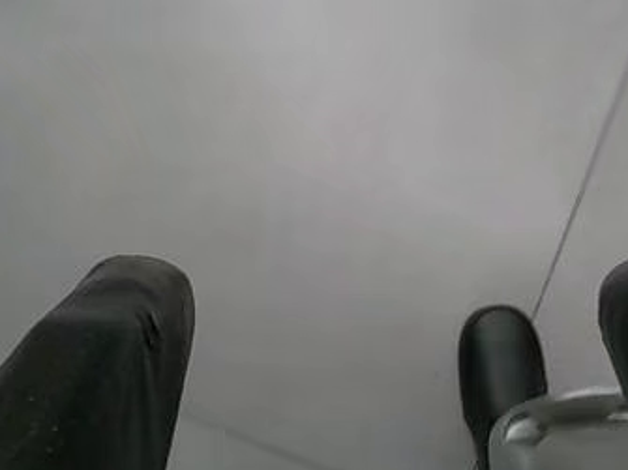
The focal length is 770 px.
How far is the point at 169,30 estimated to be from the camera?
0.662 m

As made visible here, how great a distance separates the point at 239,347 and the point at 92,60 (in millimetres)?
279

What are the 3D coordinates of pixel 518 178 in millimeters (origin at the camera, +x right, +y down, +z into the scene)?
(169, -46, 627)

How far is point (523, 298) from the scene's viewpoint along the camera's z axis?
2.070ft

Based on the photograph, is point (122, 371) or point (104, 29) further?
point (104, 29)

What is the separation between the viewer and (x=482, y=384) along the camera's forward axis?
1.996ft

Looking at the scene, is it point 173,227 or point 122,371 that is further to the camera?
point 173,227

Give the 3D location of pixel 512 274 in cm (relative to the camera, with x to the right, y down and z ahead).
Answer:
(16.6, 3.3, 63.1)

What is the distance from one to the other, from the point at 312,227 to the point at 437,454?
0.221m

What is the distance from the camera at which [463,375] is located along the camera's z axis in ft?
2.075

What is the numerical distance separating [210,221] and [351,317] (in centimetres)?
14.6

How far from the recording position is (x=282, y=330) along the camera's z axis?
66.0 centimetres

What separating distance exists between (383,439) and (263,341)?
0.133m

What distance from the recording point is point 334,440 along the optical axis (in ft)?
2.157

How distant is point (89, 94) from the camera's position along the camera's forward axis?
675mm

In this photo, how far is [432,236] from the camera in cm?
63.9

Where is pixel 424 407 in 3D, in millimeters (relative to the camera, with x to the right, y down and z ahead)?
(94, 147, 645)

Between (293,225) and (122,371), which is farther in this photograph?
(293,225)

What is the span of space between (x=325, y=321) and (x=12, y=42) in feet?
1.204

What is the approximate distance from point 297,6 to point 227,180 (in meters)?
0.158

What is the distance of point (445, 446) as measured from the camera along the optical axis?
64.4 centimetres
